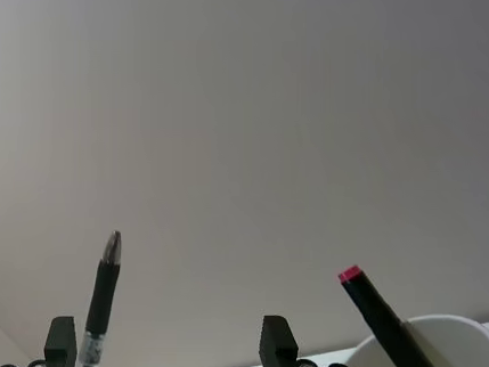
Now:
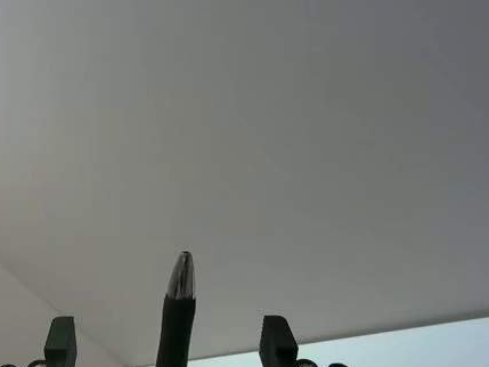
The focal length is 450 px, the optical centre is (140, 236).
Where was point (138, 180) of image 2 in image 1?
[97, 208]
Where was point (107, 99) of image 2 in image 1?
[78, 136]
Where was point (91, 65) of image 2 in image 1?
[69, 107]
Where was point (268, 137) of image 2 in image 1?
[202, 180]
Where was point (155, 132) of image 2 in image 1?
[115, 168]
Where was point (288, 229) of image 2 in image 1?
[216, 260]
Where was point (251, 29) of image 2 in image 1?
[193, 95]
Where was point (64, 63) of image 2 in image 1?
[46, 102]
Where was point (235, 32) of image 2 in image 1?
[181, 96]
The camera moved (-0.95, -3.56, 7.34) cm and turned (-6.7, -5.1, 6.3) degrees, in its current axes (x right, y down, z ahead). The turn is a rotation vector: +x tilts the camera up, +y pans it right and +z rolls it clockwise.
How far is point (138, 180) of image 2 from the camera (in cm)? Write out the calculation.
Match in image 1: (97, 208)
Lens distortion: small
With the camera's turn undone = (97, 208) rotated by (6.7, 5.1, -6.3) degrees = (131, 158)
Shift in y = 158 - 180 = -22 px
Pixels from centre = 158 - 236 = -78 px
Depth = (focal length * move down - pixels from centre * move ahead) / shift = (450 * (-3.56) - (-78) * 7.34) / (-22) = (-1602 - (-572.52)) / (-22) = -1029.48 / (-22) = 46.8 cm
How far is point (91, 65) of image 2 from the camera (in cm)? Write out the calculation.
Match in image 1: (69, 107)
Lens distortion: small
With the camera's turn undone = (69, 107) rotated by (6.7, 5.1, -6.3) degrees = (91, 57)
Shift in y = 57 - 65 = -8 px, too small to triangulate
Estimated depth ≈ 38.8 cm
